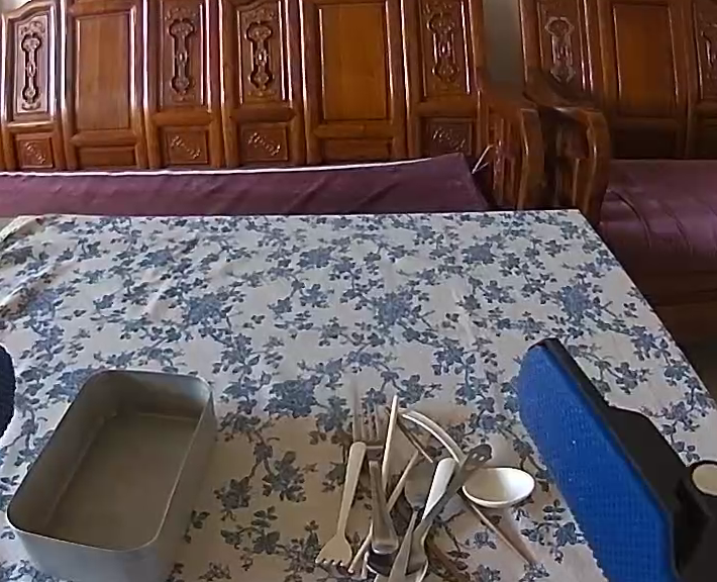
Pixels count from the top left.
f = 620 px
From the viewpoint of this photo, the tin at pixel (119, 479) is four hundred ninety-eight millimetres away.
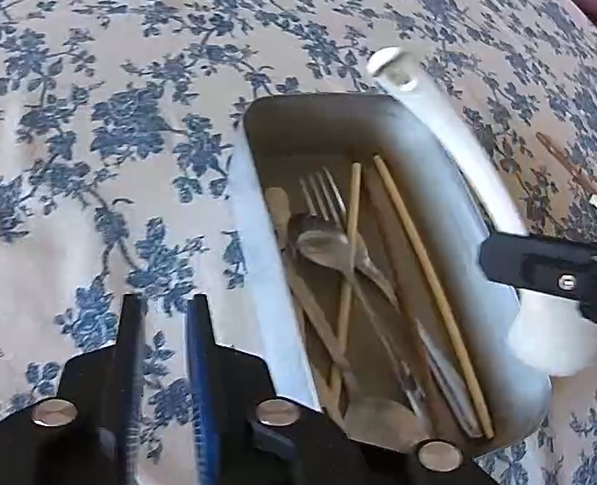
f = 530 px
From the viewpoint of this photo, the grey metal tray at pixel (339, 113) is three hundred eleven millimetres away.
